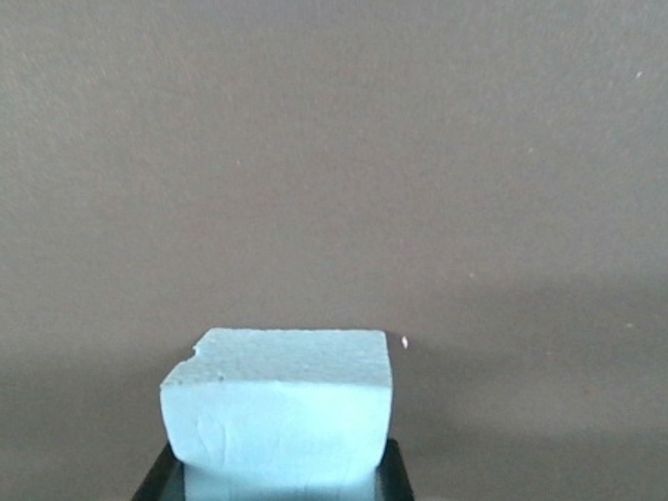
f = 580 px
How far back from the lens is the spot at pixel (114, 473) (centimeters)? 20.1 cm
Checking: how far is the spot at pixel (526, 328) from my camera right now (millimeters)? 197 mm
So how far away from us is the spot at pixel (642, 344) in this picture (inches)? 7.7 in
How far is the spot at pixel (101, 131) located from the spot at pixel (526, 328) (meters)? 0.159 m
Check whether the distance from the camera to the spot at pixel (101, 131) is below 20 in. yes
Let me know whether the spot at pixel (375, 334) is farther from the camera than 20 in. no
